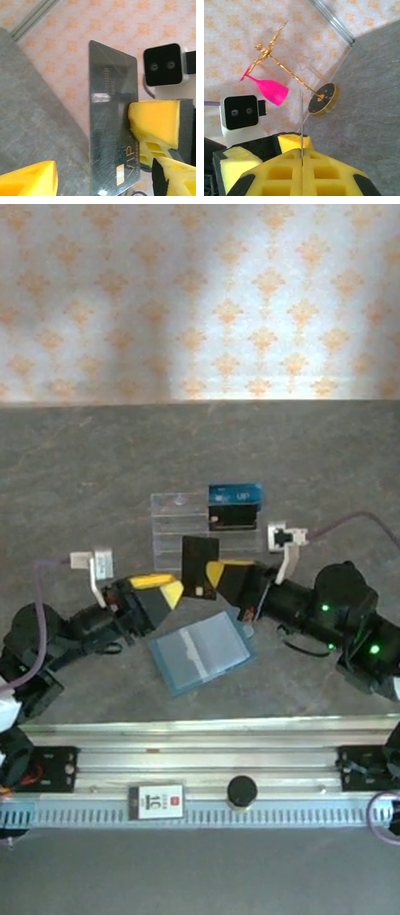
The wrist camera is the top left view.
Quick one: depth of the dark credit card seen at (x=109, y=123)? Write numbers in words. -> twelve centimetres
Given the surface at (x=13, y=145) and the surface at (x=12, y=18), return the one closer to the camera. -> the surface at (x=13, y=145)
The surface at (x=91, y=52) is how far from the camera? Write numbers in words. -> eleven centimetres
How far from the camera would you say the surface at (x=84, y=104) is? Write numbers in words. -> eighty centimetres
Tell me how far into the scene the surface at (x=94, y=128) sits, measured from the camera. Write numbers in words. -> eleven centimetres
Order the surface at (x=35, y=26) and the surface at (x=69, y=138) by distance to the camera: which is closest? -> the surface at (x=69, y=138)
